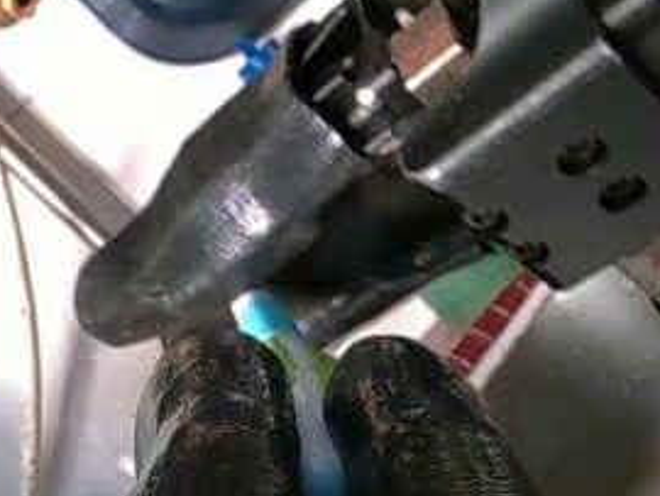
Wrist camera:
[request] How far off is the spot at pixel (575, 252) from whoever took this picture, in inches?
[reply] 4.9
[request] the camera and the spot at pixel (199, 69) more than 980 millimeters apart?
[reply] No.
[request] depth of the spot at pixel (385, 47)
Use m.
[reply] 0.118
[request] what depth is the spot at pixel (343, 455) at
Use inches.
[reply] 3.5
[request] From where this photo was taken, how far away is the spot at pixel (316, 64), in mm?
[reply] 123
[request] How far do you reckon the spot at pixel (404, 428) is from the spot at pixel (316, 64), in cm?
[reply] 5.8
